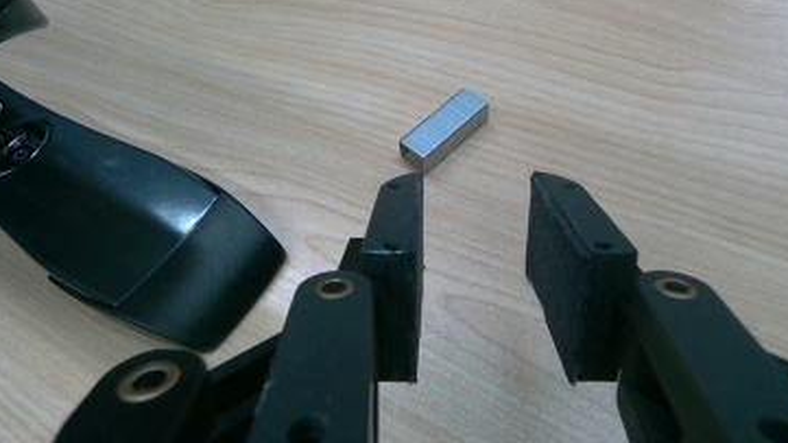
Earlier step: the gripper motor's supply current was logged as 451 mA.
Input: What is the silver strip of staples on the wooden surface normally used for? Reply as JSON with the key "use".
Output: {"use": "fastening sheets of paper together"}
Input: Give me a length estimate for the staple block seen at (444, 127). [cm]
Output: Roughly 3.6 centimetres
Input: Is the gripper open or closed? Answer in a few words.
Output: Open
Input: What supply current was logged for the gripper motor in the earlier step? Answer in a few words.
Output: 451 mA
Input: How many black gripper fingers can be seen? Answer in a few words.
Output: Two fingers
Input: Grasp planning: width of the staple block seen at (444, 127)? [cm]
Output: Roughly 1.5 centimetres
